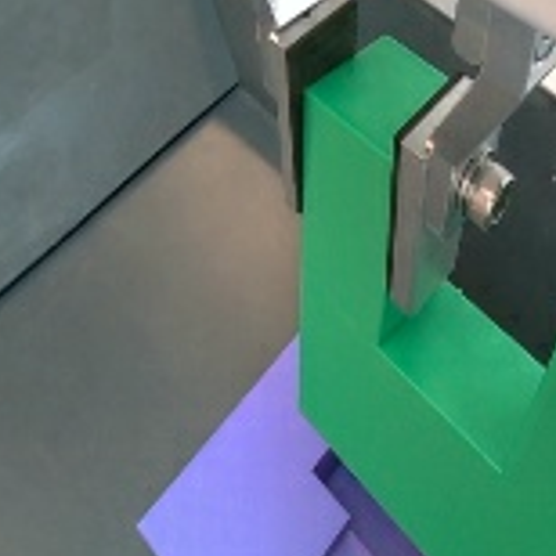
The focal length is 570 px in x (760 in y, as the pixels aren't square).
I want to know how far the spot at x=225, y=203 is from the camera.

It's about 54.7 centimetres away.

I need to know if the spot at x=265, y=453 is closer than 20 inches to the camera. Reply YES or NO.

YES

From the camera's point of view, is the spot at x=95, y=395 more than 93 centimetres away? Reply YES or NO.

NO

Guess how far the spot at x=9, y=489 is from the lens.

It's about 43.9 centimetres away.

